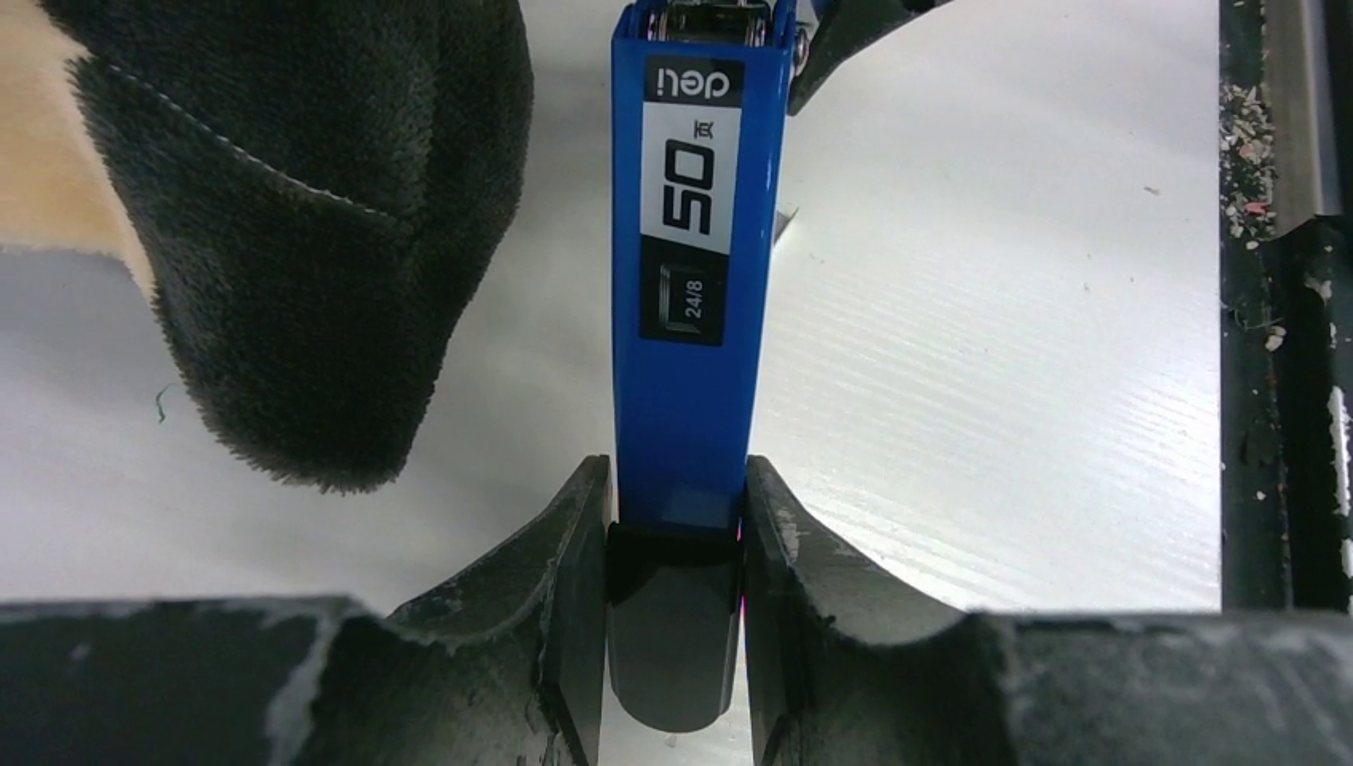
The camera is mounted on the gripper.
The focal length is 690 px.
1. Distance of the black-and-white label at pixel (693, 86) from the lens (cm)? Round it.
10cm
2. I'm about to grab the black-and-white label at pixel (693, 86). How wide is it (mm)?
14mm
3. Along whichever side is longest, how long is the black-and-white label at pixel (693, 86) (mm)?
43mm
